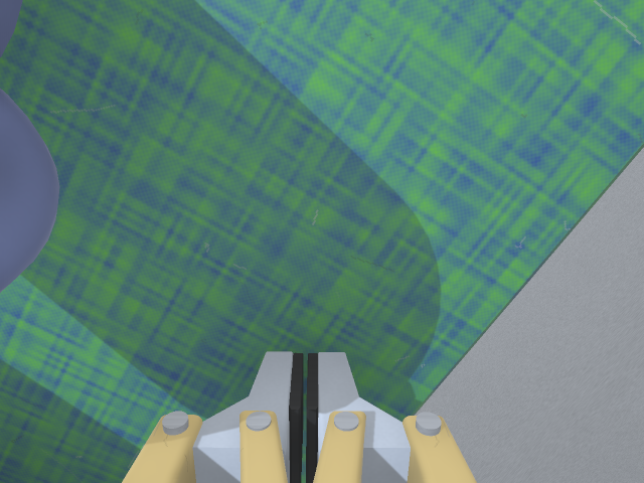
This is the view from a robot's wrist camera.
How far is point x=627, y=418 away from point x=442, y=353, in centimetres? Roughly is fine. 137 centimetres.
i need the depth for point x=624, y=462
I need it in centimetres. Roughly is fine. 124 centimetres.
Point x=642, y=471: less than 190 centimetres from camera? Yes.
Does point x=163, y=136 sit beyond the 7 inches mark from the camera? No.
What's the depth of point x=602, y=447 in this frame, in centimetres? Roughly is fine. 122 centimetres.
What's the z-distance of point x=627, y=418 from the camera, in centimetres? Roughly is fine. 119 centimetres.
